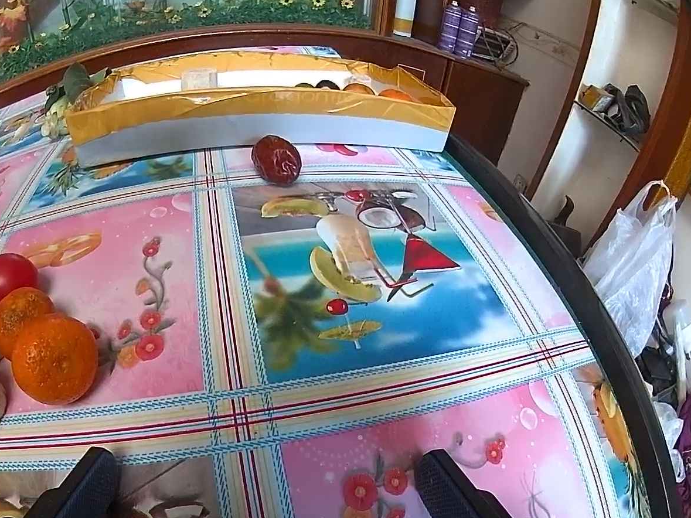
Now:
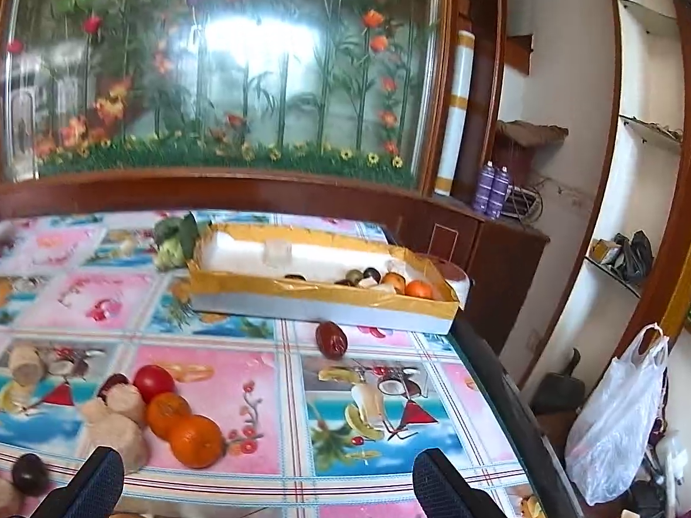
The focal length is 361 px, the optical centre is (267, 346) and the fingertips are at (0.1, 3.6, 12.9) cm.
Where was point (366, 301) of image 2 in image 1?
[322, 106]
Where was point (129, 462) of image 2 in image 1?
out of view
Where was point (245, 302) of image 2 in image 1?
[149, 136]
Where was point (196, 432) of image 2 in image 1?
[43, 346]
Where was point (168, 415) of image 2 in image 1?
[11, 327]
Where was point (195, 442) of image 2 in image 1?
[43, 363]
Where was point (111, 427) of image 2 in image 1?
out of view
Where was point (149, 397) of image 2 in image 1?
out of view
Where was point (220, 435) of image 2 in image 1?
[93, 338]
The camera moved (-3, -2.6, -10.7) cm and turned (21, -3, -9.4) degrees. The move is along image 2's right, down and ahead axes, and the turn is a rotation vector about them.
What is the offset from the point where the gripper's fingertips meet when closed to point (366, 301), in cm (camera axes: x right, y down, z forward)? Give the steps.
In image 1: (322, 106)
Lens distortion: too large to triangulate
Depth ≈ 34.9 cm
Right of the camera ≈ 9.9 cm
Down from the camera ≈ -4.5 cm
Offset = (right, down, depth) - fingertips = (9.9, -4.5, 34.9) - (0.1, 3.6, 12.9) = (9.8, -8.1, 22.0) cm
Between the fingers? no
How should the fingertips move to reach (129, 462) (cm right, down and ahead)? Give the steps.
In image 1: out of view, so can't triangulate
Depth ≈ 20.2 cm
Right of the camera ≈ -8.5 cm
Down from the camera ≈ 7.1 cm
Offset = (right, down, depth) - fingertips = (-8.5, 7.1, 20.2) - (0.1, 3.6, 12.9) = (-8.6, 3.5, 7.3) cm
Between the fingers? no
